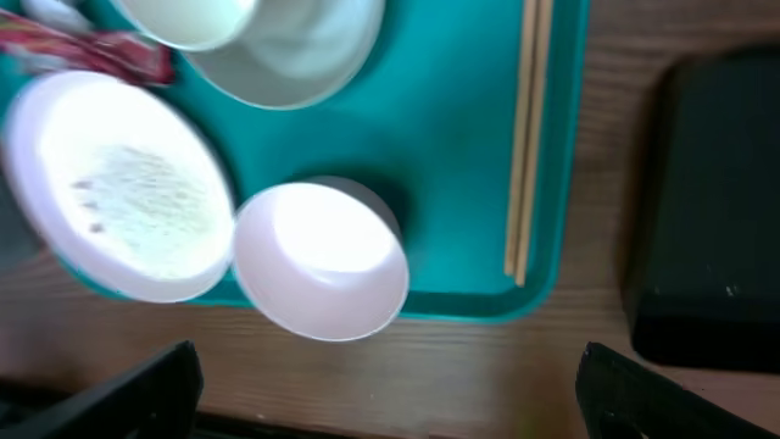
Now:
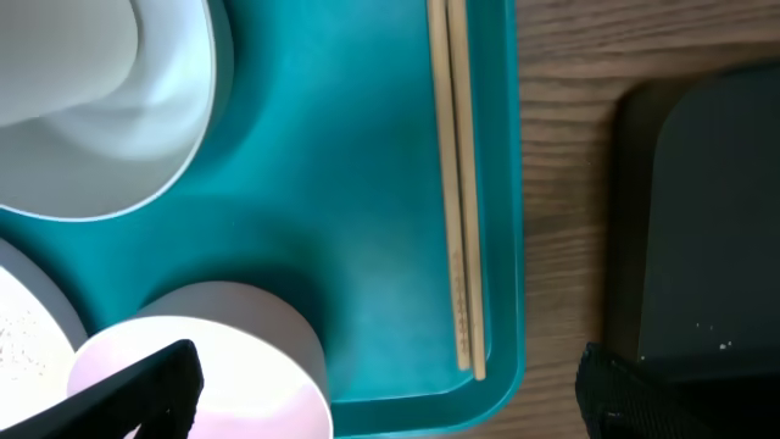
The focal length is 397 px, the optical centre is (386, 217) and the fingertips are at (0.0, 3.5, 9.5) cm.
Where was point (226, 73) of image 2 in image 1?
[375, 25]
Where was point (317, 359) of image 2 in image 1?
[402, 240]
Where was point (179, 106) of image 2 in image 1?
[333, 42]
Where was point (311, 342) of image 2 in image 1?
[399, 228]
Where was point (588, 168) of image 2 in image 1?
[632, 125]
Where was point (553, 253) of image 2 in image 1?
[595, 190]
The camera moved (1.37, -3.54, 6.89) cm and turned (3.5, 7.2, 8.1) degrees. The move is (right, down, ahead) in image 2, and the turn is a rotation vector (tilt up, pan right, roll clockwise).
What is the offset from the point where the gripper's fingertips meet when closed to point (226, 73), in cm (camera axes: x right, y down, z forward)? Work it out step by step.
Same point in image 1: (375, 25)
Lens distortion: small
Without the rotation = (375, 25) rotated by (-3.5, -7.2, -8.1) degrees = (301, 58)
Disparity in x = 301 − 226 = 75 px
Pixels from centre = 301 − 386 = -85 px
Depth = (focal length × move right − pixels from centre × move ahead) / disparity = (397 × 1.37 − (-85) × 6.89) / 75 = (543.89 − (-585.65)) / 75 = 1129.54 / 75 = 15.1 cm
Right of the camera = (x − centre x) × depth / focal length = (226 − 386) × 15.1 / 397 = -6.1 cm
Down from the camera = (y − centre y) × depth / focal length = (73 − 217) × 15.1 / 397 = -5.5 cm
Offset = (right, down, depth) − fingertips = (-6.1, -5.5, 15.1) − (0.0, 3.5, 9.5) = (-6.1, -9.0, 5.6) cm
Would the fingertips close on that exact spot? no
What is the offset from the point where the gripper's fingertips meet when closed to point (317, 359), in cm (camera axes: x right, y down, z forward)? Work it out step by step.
Same point in image 1: (402, 240)
Lens distortion: small
Without the rotation = (402, 240) rotated by (-3.5, -7.2, -8.1) degrees = (357, 266)
Disparity in y = 266 − 359 = -93 px
Pixels from centre = 266 − 217 = 49 px
Depth = (focal length × move down − pixels from centre × move ahead) / disparity = (397 × (-3.54) − 49 × 6.89) / (-93) = (-1405.38 − 337.61) / (-93) = -1742.99 / (-93) = 18.7 cm
Right of the camera = (x − centre x) × depth / focal length = (317 − 386) × 18.7 / 397 = -3.3 cm
Down from the camera = (y − centre y) × depth / focal length = (359 − 217) × 18.7 / 397 = 6.7 cm
Offset = (right, down, depth) − fingertips = (-3.3, 6.7, 18.7) − (0.0, 3.5, 9.5) = (-3.3, 3.2, 9.2) cm
Would the fingertips close on that exact spot? no
